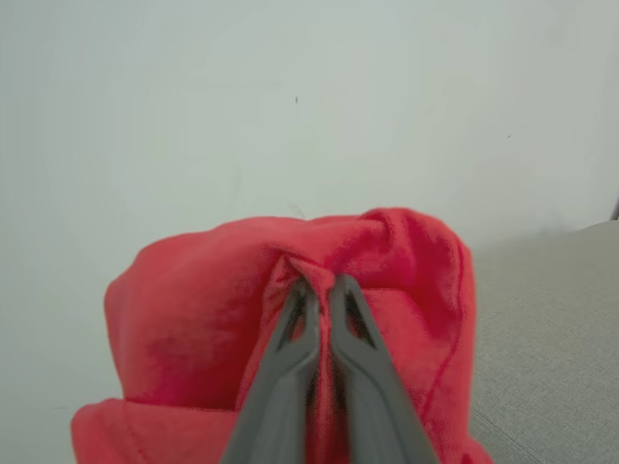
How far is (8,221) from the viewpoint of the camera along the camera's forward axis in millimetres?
422

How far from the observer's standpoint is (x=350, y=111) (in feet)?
2.064

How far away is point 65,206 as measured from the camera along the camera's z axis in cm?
44.9

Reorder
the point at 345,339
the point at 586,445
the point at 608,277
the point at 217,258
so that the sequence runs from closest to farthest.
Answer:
the point at 345,339
the point at 217,258
the point at 586,445
the point at 608,277

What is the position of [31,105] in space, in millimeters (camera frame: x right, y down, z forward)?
(-274, -124, 401)

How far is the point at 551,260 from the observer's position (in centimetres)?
74.3

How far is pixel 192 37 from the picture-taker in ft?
1.530

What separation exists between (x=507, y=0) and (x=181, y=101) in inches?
24.15

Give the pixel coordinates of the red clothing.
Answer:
(196, 330)

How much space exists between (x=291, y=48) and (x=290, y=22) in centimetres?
3.0

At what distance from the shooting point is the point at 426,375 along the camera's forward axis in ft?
0.293

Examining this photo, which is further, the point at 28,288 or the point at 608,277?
the point at 608,277

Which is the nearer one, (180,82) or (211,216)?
(180,82)

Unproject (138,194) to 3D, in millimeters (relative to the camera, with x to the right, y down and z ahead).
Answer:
(-205, -45, 491)

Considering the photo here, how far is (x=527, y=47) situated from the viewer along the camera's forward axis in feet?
2.658

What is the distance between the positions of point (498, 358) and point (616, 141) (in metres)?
1.133

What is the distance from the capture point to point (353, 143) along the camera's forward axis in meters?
0.655

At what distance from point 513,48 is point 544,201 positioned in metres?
0.488
